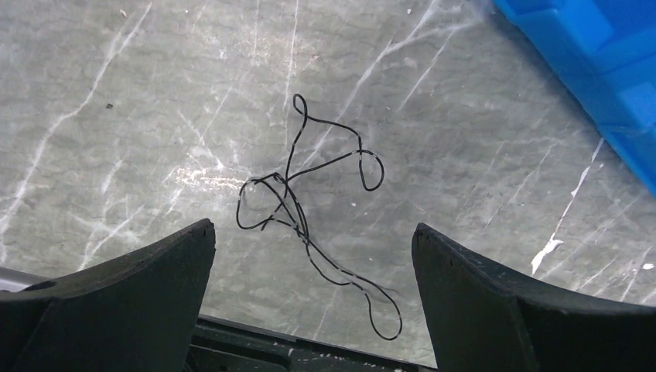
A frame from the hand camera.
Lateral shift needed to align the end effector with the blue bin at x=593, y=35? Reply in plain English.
It's 5.1 in to the right.

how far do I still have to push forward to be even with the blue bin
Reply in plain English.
Roughly 2.9 in.

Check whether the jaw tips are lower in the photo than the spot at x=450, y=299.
No.

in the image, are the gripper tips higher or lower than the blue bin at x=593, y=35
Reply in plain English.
The gripper tips are lower in the image.

